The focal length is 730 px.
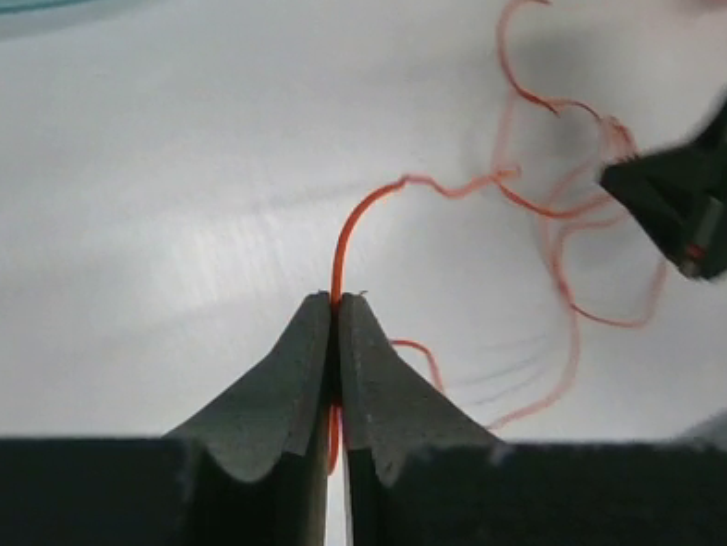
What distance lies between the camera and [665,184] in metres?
0.388

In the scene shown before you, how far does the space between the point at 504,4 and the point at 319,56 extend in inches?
5.03

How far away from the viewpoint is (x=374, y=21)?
16.08 inches

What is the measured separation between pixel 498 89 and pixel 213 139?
0.178 metres

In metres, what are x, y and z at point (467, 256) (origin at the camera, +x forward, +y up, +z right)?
(0.434, 0.010, 0.061)

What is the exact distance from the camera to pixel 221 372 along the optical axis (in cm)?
38.1

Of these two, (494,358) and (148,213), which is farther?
(494,358)

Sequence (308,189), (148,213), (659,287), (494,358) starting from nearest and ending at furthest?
(148,213) → (308,189) → (494,358) → (659,287)

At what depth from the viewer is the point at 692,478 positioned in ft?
0.108

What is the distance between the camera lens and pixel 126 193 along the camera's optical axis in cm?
36.1

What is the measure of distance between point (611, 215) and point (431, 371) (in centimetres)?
16.0

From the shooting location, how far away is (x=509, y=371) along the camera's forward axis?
0.447 metres

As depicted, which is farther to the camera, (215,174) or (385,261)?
(385,261)

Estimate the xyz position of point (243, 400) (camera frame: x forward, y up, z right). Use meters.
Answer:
(0.091, -0.016, -0.015)

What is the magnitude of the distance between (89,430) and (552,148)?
312mm

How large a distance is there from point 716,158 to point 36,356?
33.8cm

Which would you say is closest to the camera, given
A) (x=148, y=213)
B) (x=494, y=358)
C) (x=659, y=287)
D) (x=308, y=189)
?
(x=148, y=213)

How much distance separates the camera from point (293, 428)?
8.1 centimetres

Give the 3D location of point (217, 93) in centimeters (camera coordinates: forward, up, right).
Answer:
(37.6, 9.5, -7.7)

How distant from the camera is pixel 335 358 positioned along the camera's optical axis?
11.4 cm

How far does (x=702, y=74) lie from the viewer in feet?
1.637

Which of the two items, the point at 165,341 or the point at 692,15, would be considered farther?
the point at 692,15

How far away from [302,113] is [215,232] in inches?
3.18
